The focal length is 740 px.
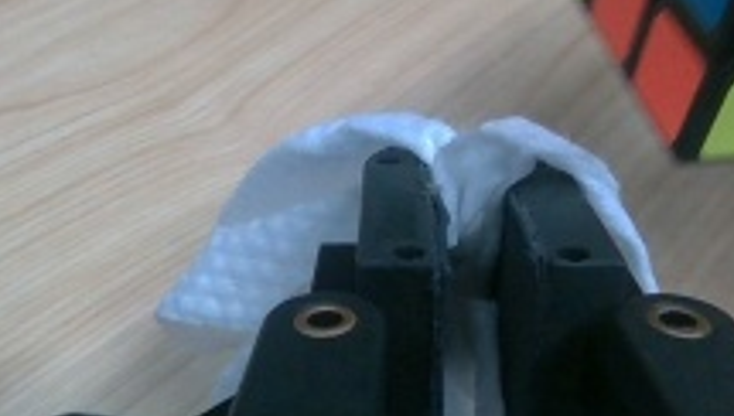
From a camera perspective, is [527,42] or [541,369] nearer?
[541,369]

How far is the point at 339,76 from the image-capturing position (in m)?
0.226

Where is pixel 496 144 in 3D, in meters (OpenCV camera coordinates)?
(0.016, -0.008, 0.092)

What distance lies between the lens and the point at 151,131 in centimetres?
20.5

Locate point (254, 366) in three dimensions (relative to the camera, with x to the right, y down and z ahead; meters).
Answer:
(-0.010, 0.014, 0.065)

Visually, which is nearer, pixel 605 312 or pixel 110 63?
pixel 605 312

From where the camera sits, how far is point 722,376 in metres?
0.063

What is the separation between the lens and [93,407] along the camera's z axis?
0.157 meters

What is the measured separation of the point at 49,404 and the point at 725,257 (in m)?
0.169

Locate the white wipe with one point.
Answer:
[349, 226]

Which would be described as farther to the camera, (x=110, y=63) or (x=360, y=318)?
(x=110, y=63)

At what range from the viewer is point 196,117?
0.210m

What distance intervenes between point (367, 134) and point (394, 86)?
127 millimetres

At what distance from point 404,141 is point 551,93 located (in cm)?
14.4

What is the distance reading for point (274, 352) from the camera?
66 millimetres

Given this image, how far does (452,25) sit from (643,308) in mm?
189

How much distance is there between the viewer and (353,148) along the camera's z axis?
0.339ft

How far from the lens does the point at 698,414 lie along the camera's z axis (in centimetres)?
5.8
